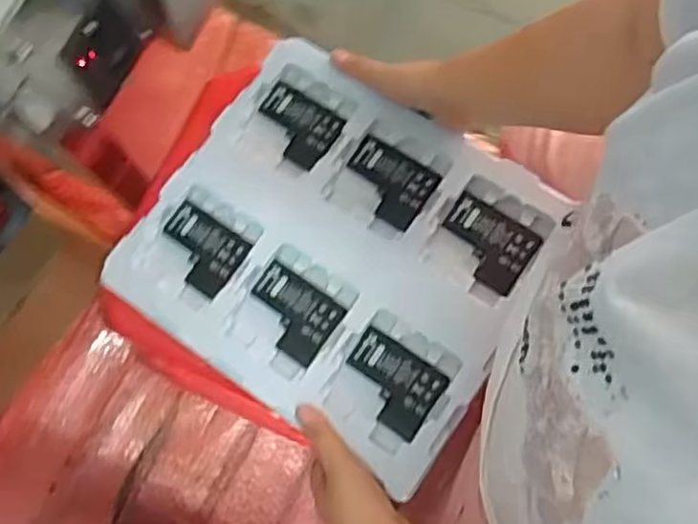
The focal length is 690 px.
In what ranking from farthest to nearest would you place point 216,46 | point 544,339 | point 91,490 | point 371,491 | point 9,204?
1. point 216,46
2. point 91,490
3. point 9,204
4. point 371,491
5. point 544,339

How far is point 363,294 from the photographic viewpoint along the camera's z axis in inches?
22.27

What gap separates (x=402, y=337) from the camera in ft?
1.83

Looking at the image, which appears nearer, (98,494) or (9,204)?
(9,204)

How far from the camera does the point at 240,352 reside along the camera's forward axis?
0.56m

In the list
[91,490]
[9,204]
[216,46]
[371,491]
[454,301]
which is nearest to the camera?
[371,491]

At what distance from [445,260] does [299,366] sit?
148mm

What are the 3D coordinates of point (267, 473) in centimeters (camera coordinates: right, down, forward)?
(-13.0, 33.6, 109.0)

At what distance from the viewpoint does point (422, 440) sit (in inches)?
20.95

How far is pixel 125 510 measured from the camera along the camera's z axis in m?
1.06

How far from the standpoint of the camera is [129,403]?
108.0cm

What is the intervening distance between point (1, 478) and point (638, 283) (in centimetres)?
105.5

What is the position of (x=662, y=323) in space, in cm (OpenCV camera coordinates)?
(9.5, 1.9, 20.8)

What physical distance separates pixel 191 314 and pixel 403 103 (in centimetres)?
25.3

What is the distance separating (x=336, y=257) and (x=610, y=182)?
31.5 centimetres

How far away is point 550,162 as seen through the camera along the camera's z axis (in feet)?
2.13

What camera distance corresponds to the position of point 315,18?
1.21 meters

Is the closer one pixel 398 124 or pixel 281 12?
pixel 398 124

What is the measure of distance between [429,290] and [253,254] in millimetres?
152

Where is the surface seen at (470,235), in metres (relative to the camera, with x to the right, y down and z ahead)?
(0.102, -0.022, 0.577)

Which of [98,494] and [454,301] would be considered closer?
[454,301]

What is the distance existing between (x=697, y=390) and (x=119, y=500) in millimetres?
1036

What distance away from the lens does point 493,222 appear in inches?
22.72
